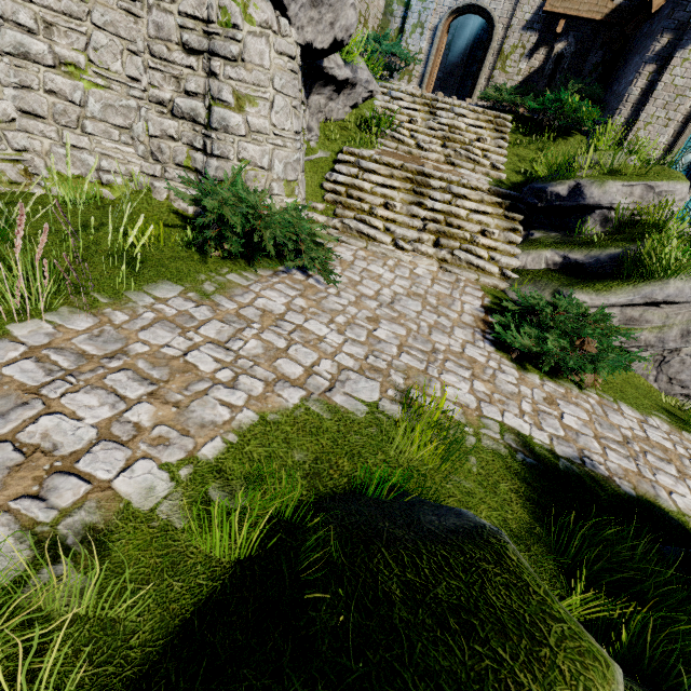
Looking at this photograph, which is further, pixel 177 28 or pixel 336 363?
pixel 177 28

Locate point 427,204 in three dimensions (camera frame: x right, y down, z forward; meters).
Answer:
(1.93, -3.33, 8.17)

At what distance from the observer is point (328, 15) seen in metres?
6.33

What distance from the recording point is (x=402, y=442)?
125 inches

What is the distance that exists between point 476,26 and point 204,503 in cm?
2371

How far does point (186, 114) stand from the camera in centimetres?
594

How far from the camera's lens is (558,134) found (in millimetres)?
11141

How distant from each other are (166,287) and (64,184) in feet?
12.6

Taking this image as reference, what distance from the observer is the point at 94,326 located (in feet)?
11.2

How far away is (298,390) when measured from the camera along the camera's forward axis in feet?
11.6

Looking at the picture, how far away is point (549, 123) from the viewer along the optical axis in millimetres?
11023

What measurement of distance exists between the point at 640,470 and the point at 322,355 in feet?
13.5

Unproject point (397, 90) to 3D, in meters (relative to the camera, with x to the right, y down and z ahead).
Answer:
(1.74, -8.50, 11.50)

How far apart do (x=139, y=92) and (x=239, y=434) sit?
21.1 ft

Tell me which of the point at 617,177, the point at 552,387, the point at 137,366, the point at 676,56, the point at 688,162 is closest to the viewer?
the point at 137,366

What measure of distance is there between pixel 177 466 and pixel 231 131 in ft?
18.1

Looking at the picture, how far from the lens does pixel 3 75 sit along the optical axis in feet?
17.6

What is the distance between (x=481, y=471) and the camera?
3387 millimetres

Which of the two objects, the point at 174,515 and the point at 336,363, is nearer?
the point at 174,515

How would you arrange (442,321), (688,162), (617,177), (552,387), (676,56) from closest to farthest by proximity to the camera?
(552,387), (442,321), (617,177), (676,56), (688,162)

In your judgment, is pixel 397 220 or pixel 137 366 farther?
pixel 397 220

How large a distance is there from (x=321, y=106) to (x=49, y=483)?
1009cm

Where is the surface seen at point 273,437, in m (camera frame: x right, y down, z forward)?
(-0.63, 0.81, 3.04)
